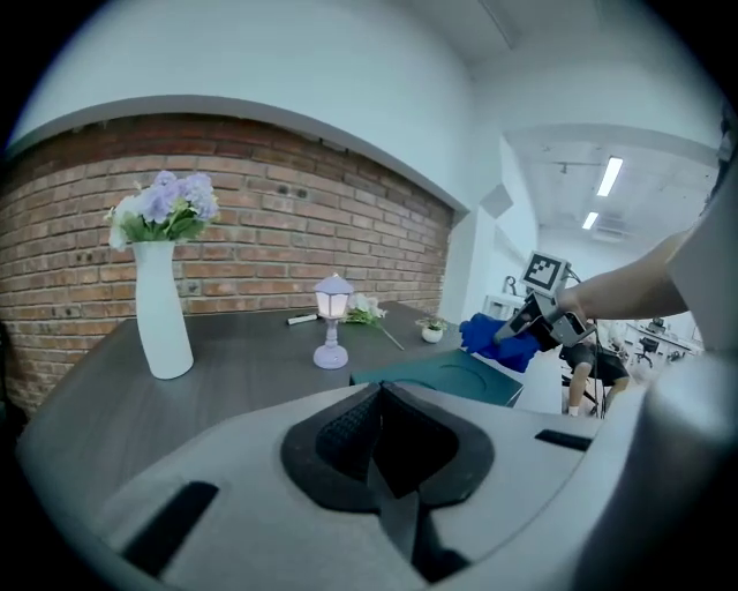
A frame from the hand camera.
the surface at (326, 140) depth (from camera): 55.1 cm
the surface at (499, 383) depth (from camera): 22.0 cm
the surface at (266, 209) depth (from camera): 51.0 cm
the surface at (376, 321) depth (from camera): 62.7 cm
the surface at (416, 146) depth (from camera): 66.4 cm
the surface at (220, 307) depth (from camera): 48.4 cm
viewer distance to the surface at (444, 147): 78.0 cm
